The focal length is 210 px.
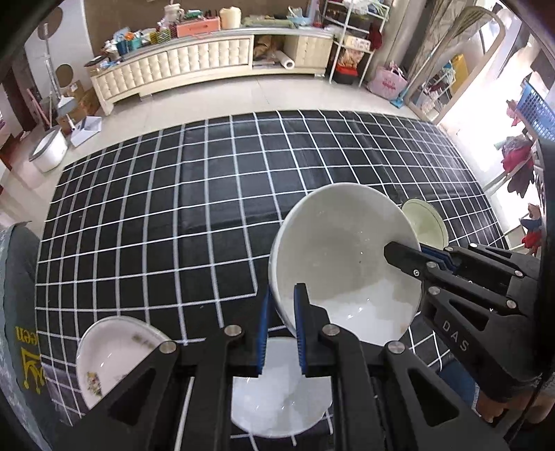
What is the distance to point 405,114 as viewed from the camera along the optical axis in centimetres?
137.5

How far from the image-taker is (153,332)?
0.596ft

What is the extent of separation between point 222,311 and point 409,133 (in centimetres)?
60.3

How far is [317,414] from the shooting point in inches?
7.20

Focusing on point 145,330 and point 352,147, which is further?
point 352,147

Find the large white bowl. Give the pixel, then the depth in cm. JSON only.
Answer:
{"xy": [342, 264], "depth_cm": 16.5}

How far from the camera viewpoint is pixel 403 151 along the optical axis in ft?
1.376

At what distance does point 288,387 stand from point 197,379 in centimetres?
21.3

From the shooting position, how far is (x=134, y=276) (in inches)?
9.65

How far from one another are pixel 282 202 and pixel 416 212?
221 millimetres

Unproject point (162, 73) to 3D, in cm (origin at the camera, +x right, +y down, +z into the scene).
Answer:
(-78.3, -103.7, 101.0)

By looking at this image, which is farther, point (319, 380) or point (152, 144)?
point (152, 144)

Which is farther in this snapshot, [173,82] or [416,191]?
[173,82]

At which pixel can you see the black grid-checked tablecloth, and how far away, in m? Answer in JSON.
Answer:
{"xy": [173, 215], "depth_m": 0.292}

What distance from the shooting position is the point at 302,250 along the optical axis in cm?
15.5

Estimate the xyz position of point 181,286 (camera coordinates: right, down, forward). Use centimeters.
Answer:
(-12.4, 7.8, 24.9)

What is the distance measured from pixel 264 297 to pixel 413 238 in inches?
4.39

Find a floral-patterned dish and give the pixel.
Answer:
[110, 361]

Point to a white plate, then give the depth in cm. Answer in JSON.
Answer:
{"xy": [278, 400], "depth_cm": 19.0}

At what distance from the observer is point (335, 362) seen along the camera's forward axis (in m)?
0.060

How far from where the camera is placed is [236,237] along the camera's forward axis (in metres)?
0.287
